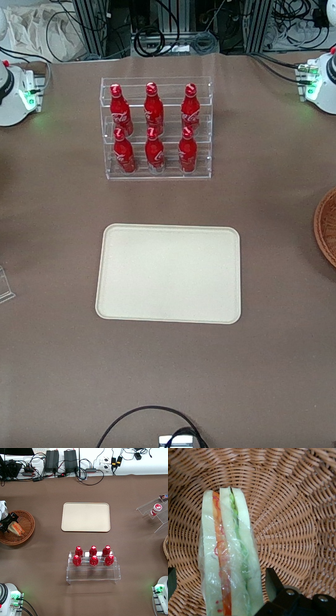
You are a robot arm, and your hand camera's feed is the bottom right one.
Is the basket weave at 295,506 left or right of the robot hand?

right

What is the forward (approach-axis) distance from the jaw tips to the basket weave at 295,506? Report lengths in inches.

1.8 inches

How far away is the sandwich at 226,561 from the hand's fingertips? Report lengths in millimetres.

39 millimetres

